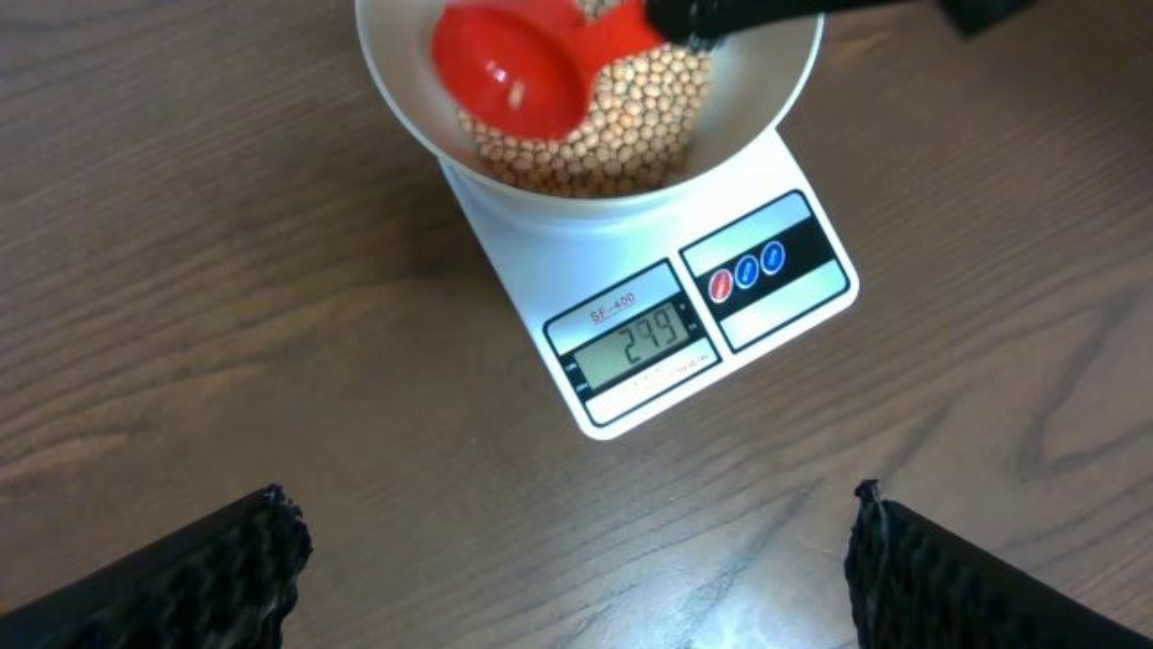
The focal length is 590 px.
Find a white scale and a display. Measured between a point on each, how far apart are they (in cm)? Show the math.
White scale: pixel (662, 296), depth: about 27.3 cm
Display: pixel (654, 334), depth: about 27.2 cm
Gap across the image: about 1.8 cm
Depth gap = 27.3 - 27.2 = 0.1 cm
Total distance = sqrt(gap across the image^2 + depth gap^2) = sqrt(1.8^2 + 0.1^2) = 1.8 cm
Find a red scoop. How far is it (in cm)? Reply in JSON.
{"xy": [523, 54], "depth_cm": 22.2}
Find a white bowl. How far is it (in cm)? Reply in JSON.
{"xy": [762, 62], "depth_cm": 23.1}
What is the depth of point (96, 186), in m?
0.302
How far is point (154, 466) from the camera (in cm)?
28.0
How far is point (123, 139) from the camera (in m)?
0.306
